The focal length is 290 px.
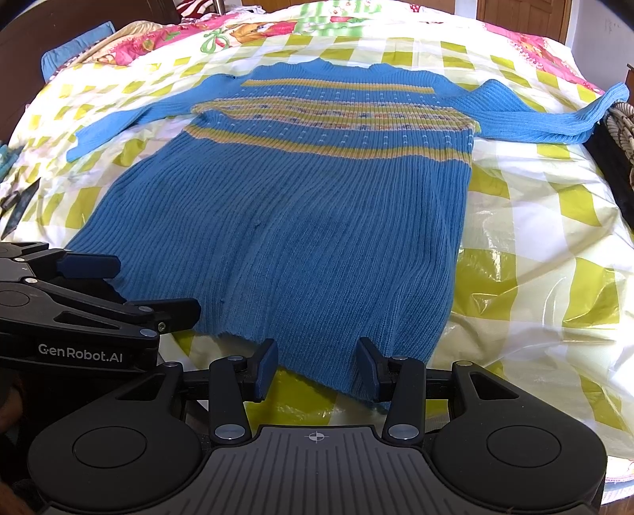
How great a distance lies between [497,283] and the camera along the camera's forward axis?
181mm

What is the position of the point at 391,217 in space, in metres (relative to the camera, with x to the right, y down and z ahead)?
(0.052, -0.040, 0.202)

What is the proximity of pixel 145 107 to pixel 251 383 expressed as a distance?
487mm

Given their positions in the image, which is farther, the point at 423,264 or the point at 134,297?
the point at 134,297

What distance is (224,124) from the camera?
1.047 ft

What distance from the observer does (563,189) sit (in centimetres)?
20.9

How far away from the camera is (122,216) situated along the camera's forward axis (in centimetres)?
24.4

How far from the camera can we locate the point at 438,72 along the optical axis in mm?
369

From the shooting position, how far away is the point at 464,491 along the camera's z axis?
3.7 centimetres

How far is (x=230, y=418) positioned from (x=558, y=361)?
218 mm

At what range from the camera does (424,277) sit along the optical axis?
6.89 inches

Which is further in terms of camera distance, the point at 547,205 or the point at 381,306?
the point at 547,205

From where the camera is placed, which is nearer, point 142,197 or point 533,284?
point 533,284

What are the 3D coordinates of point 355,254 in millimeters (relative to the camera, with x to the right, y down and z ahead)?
(24, -13, 188)

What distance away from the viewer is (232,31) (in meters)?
0.594

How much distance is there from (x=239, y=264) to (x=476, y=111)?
12.28 inches

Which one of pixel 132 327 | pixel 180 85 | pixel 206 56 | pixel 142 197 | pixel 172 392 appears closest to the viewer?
pixel 172 392

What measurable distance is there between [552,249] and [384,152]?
17.9cm

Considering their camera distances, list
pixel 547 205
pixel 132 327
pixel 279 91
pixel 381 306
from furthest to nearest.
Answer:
pixel 279 91
pixel 547 205
pixel 381 306
pixel 132 327

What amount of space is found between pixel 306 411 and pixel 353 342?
0.168 ft

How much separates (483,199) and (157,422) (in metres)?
0.255

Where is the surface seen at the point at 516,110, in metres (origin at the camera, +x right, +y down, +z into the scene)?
(0.254, -0.209, 0.270)

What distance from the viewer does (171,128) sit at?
1.146 feet
